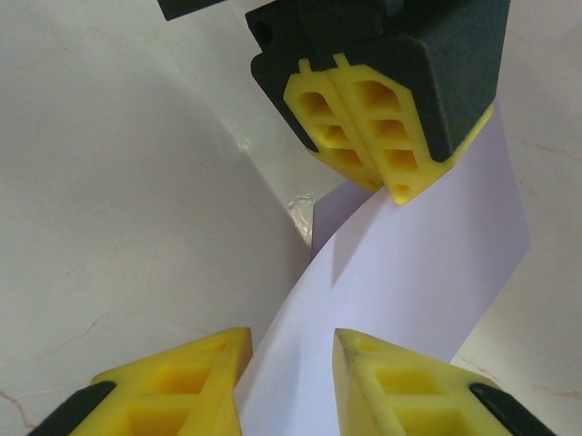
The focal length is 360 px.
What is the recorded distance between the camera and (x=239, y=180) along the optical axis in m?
0.17

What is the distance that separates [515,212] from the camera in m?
0.22

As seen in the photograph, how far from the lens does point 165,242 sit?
5.74 inches

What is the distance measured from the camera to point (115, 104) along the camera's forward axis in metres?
0.16

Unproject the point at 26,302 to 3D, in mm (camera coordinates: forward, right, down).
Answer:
(123, -91, 29)

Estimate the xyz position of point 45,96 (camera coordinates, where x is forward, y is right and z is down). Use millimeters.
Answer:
(152, -104, -52)

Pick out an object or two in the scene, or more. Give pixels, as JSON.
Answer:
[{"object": "curved paper", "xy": [417, 272]}]

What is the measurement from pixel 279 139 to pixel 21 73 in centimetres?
11.7

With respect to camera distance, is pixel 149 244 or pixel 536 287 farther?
pixel 536 287

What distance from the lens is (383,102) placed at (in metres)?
0.09

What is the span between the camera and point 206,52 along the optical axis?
0.19 meters

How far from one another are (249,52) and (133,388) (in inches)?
7.24

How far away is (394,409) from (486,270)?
0.524ft

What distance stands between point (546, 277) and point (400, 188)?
6.15 inches

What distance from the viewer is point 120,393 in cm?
6.1

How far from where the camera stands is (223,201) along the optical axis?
0.527 ft

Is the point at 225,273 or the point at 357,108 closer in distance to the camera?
the point at 357,108

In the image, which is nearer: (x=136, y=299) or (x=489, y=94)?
(x=489, y=94)
